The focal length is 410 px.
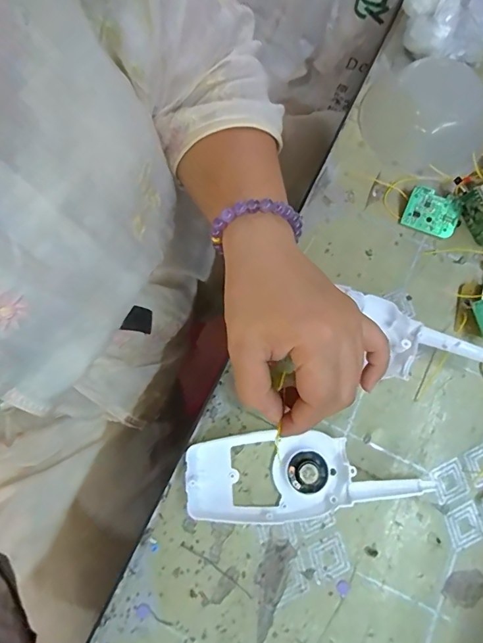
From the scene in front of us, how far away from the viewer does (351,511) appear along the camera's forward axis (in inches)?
11.34

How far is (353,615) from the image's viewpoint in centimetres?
27.3

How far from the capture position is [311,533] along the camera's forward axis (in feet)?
0.932

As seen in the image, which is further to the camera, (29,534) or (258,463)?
(29,534)

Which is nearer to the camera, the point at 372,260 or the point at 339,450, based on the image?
the point at 339,450

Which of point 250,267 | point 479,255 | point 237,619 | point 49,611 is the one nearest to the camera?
point 250,267

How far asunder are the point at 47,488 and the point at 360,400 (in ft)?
0.978

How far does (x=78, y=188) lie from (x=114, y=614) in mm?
270

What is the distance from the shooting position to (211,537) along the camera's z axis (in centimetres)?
28.1

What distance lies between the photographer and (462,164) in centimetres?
33.5

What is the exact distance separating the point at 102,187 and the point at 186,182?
0.102 metres

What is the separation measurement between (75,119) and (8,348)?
0.134m

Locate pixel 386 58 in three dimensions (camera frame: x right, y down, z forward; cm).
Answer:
(13.5, -24.5, 38.2)

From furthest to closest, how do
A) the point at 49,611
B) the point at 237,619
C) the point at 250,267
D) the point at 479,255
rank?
the point at 49,611 > the point at 479,255 > the point at 237,619 > the point at 250,267

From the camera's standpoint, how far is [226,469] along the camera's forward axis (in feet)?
0.946

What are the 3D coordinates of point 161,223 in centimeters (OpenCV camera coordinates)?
(-6.5, -7.9, 33.0)

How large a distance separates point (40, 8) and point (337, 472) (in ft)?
1.007

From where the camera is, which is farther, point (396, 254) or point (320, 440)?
point (396, 254)

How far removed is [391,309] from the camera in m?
0.310

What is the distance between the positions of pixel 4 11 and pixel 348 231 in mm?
257

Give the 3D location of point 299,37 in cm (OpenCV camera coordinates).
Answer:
(7.3, -35.4, 50.9)

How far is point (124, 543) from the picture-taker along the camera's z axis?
1.286 feet

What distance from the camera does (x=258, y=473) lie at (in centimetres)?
29.3
